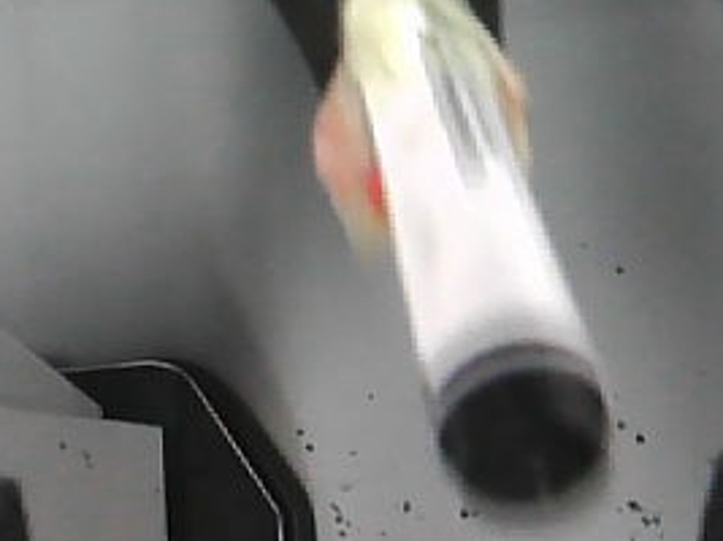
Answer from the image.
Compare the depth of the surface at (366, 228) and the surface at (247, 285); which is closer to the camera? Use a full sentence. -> Of the two, the surface at (366, 228) and the surface at (247, 285), the one nearest the camera is the surface at (366, 228).
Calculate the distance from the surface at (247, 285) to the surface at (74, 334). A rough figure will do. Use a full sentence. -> Going straight from the surface at (247, 285) to the surface at (74, 334) covers 152 mm.
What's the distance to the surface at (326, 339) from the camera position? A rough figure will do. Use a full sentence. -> The photo places the surface at (326, 339) at a depth of 1122 mm.
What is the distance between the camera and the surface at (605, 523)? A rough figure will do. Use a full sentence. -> Along the camera's viewing axis, the surface at (605, 523) is 1056 mm out.
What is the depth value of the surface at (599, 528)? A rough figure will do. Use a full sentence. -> The distance between the lens and the surface at (599, 528) is 1055 mm.
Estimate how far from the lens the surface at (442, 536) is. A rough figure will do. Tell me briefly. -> The surface at (442, 536) is at a depth of 1062 mm.
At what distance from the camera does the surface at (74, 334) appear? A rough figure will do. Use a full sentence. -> The camera's distance to the surface at (74, 334) comes out to 1137 mm.
